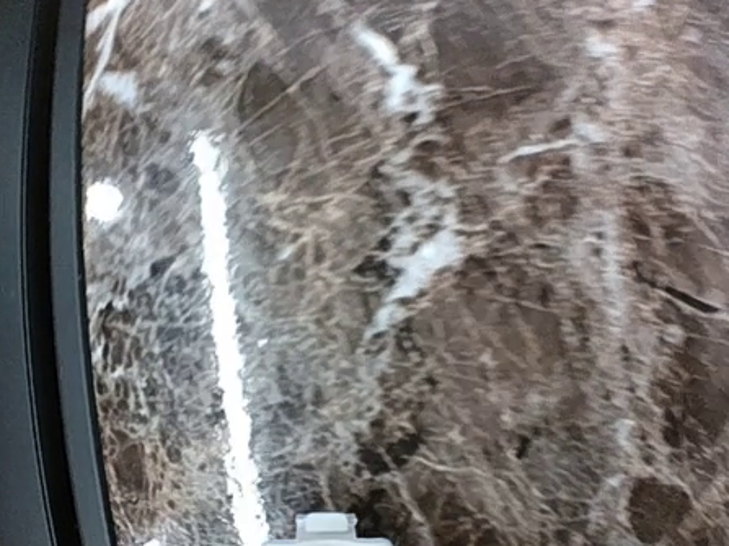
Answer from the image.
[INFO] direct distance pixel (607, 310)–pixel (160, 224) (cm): 10.5
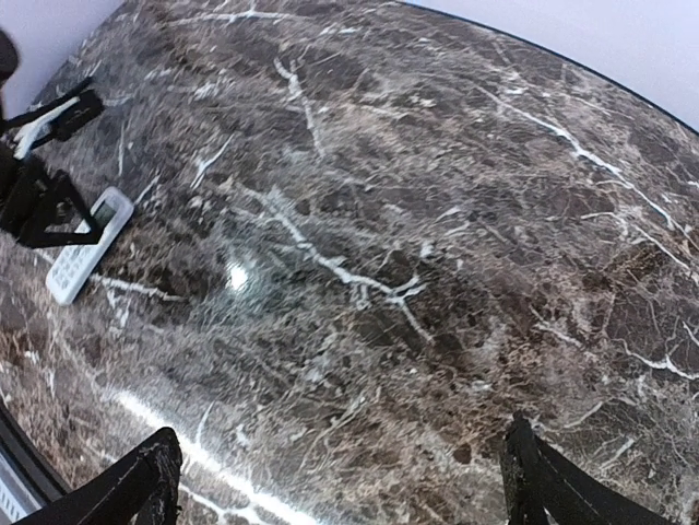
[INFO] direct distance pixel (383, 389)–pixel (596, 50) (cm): 48.4
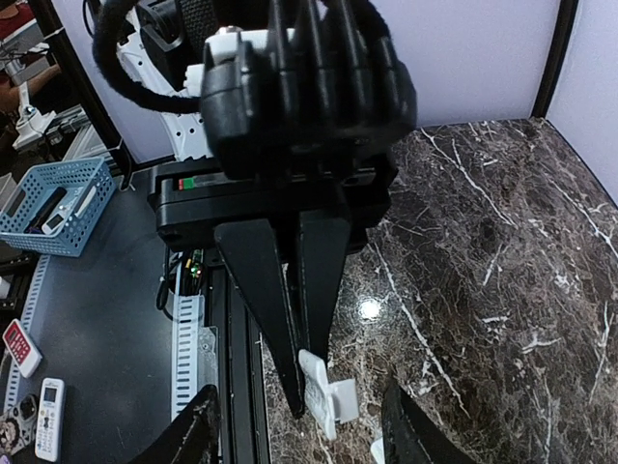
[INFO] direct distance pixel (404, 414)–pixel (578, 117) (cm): 82.5
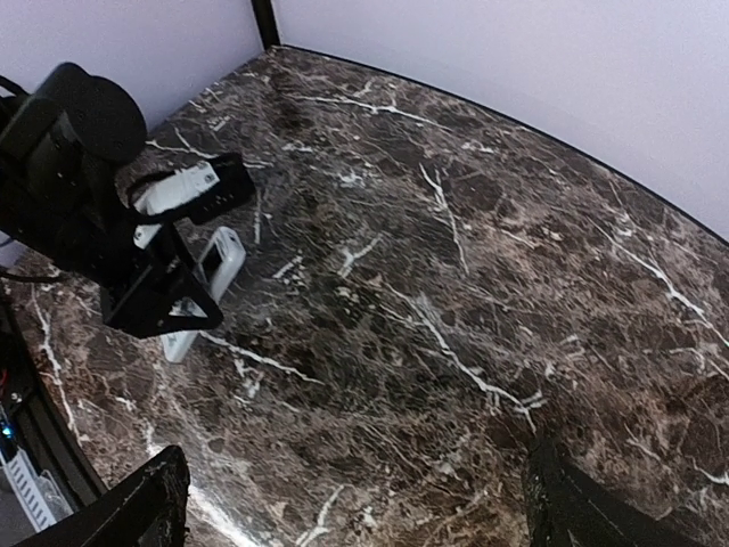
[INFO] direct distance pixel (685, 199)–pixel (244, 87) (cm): 75.6
